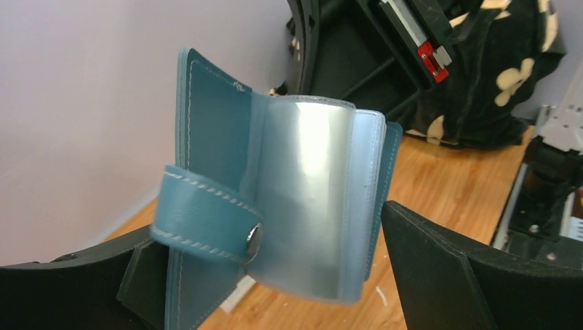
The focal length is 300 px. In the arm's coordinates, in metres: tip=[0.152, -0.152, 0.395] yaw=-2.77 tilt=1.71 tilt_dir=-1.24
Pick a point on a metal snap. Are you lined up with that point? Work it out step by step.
Metal snap: at (254, 237)
Where the gripper would land if lowered vertically: below the image
Error right in the image ~ -0.006 m
Error up in the image ~ -0.041 m, after correcting for the viewing angle (in raw pixels, the point is above the landing spot)
Image right, in the arm's axes = (cos(yaw), sin(yaw)) = (cos(-2.77), sin(-2.77)) = (-0.932, -0.363)
Image up, in the arm's axes = (-sin(yaw), cos(yaw)) = (0.363, -0.932)
Move = error right * image right + error up * image up = -0.006 * (-0.932, -0.363) + (-0.041) * (0.363, -0.932) = (-0.009, 0.040) m
Target = tip + move = (0.152, -0.152) + (-0.009, 0.040) = (0.143, -0.112) m
Length of the move = sqrt((-0.009)**2 + 0.040**2) = 0.041 m
Lined up (within 0.02 m)? 0.041 >= 0.02, so no
